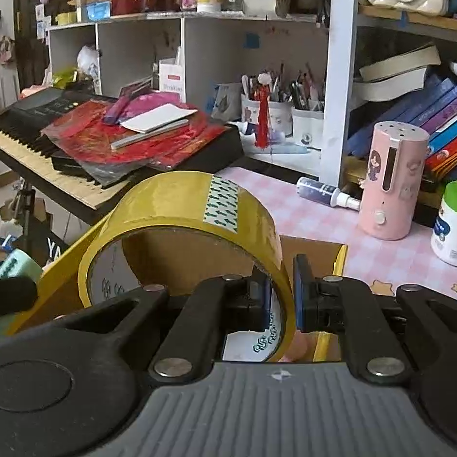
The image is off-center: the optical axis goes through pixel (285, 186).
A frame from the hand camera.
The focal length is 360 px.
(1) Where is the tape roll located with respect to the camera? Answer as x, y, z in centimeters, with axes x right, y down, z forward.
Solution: [-3.3, 0.9, 11.2]
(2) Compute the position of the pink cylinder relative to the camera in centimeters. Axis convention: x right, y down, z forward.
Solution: [15.7, 1.1, 47.5]
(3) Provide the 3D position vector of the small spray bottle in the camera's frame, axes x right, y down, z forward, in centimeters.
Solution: [7.9, 2.6, 59.2]
